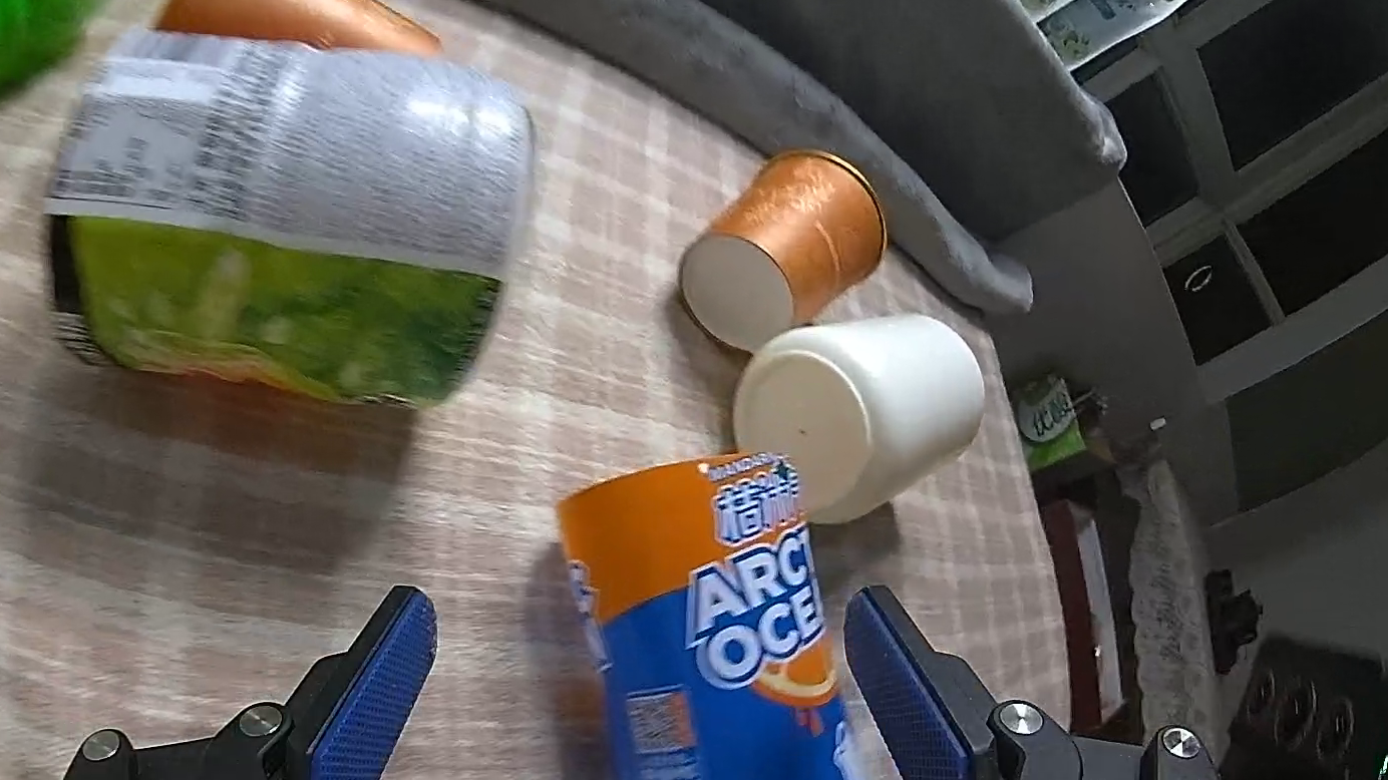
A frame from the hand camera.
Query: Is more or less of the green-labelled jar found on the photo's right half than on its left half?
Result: Less.
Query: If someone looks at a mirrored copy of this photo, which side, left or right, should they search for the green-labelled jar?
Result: Right.
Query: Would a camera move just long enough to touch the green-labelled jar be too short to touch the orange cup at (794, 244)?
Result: Yes.
